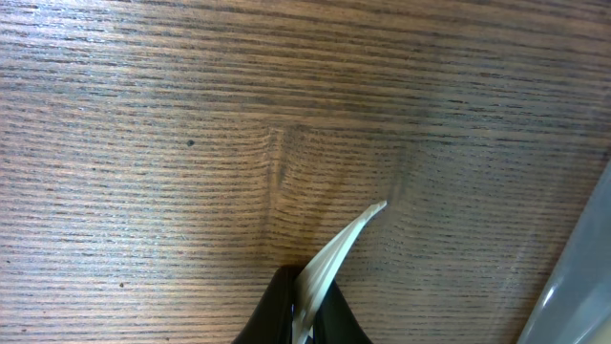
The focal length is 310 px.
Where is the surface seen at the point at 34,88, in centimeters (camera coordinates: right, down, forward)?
(-6.2, -1.9, 7.0)

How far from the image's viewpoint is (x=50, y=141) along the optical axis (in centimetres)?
7.4

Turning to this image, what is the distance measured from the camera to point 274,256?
0.09m

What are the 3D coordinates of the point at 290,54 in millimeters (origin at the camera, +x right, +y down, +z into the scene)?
(-4, -28, 75)

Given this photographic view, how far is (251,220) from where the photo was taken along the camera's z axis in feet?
0.29

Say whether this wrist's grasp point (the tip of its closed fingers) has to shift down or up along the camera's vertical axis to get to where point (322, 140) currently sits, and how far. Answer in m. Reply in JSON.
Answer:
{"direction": "up", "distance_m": 0.042}

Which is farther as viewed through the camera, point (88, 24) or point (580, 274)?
point (580, 274)

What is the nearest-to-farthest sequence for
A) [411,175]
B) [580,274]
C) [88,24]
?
[88,24] < [411,175] < [580,274]

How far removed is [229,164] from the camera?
3.24 inches

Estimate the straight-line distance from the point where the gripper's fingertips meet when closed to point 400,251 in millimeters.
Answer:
33

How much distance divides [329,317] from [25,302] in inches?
3.55

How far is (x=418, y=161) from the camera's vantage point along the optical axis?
0.09m

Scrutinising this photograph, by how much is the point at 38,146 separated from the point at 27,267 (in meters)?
0.04

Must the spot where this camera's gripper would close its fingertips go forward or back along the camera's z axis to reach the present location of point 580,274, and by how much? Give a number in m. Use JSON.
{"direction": "forward", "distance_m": 0.019}

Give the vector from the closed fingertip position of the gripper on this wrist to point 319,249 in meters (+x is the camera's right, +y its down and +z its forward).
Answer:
(0.005, -0.010, 0.000)

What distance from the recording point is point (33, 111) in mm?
72

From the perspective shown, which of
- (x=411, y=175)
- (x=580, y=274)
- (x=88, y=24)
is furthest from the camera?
(x=580, y=274)

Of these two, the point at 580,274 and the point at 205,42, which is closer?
the point at 205,42

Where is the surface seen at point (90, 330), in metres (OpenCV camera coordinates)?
(-0.067, 0.049, 0.095)

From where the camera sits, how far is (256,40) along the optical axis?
73 mm

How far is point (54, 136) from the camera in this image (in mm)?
74

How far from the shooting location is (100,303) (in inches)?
3.63

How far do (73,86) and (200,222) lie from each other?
1.75 inches

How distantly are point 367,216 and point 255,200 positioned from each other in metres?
0.03

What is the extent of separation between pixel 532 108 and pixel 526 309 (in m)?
0.08

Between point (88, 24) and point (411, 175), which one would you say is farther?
point (411, 175)
